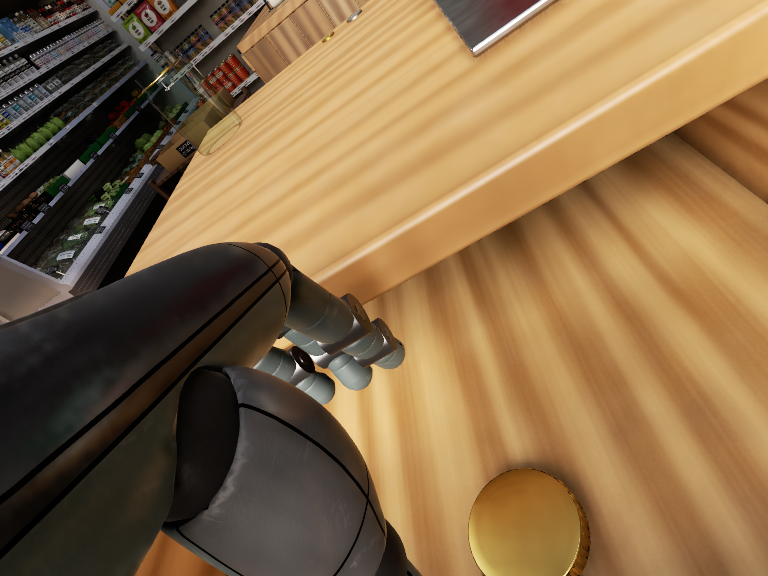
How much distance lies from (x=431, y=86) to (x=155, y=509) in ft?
1.142

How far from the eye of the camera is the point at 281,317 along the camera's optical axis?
0.409 ft

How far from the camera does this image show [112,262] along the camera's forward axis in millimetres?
3746

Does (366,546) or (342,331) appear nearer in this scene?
(366,546)

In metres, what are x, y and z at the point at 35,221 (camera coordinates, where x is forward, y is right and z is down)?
(3.551, -2.553, -0.487)

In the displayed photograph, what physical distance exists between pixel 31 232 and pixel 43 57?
1.733 meters

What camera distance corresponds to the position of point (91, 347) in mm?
73

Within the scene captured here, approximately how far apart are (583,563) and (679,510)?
0.061 meters

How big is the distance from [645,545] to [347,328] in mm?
220

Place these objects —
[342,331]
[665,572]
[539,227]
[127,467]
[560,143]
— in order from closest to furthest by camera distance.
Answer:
[127,467] < [342,331] < [560,143] < [665,572] < [539,227]

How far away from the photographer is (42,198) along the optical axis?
3.744 metres

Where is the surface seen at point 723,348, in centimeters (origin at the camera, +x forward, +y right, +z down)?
(31.0, 21.7, 3.9)

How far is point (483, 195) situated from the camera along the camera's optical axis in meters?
0.246

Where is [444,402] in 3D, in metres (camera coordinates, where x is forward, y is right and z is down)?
(0.414, 0.052, 0.098)

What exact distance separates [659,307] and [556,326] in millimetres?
75

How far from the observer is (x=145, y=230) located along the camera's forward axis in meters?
4.282

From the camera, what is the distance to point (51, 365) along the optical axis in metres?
0.067

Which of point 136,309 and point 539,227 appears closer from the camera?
point 136,309

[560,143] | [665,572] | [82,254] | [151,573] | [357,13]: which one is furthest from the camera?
[82,254]

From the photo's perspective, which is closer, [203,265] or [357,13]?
[203,265]

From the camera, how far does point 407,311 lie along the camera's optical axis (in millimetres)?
521

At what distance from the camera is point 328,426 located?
0.097 meters

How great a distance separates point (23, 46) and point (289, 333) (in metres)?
5.740
